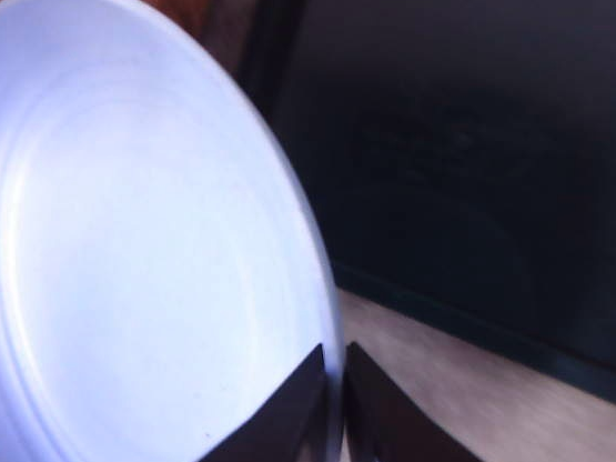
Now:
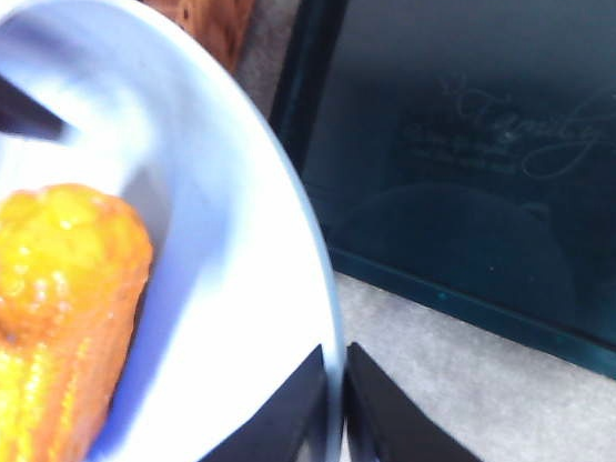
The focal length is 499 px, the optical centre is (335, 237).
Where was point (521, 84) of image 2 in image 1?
[480, 87]
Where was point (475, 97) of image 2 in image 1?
[435, 98]
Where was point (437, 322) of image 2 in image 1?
[392, 326]
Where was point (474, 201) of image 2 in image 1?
[431, 203]
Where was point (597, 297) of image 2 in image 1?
[550, 302]
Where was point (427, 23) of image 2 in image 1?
[389, 21]
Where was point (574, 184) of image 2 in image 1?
[530, 189]
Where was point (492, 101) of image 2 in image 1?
[451, 103]
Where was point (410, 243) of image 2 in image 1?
[366, 245]
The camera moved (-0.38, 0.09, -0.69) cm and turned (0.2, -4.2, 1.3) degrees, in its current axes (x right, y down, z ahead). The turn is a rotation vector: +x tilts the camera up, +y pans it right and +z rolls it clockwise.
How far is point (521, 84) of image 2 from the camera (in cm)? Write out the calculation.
Match in image 1: (480, 87)
Lens distortion: small
Corrected for the turn = (480, 87) rotated by (-0.2, 4.2, -1.3) degrees = (517, 82)
Shift in x = 517 - 521 = -4 px, too small to triangulate
Estimated depth ≈ 21.1 cm
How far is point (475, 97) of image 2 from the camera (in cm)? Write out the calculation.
Match in image 1: (435, 98)
Lens distortion: small
Corrected for the turn = (435, 98) rotated by (-0.2, 4.2, -1.3) degrees = (470, 95)
Shift in x = 470 - 475 = -5 px, too small to triangulate
Estimated depth ≈ 22.1 cm
